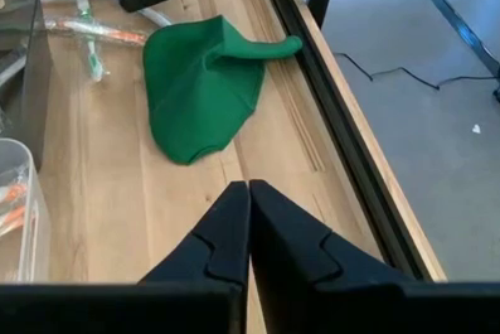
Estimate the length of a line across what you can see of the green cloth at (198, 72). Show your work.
Physical size ≈ 13.9 cm
Endpoints: (151, 36), (252, 112)
Size in pixels = sqrt((252 - 151)^2 + (112 - 36)^2) = 126 px
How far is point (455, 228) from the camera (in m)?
1.33
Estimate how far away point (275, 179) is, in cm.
36.8
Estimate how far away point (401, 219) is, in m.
0.34
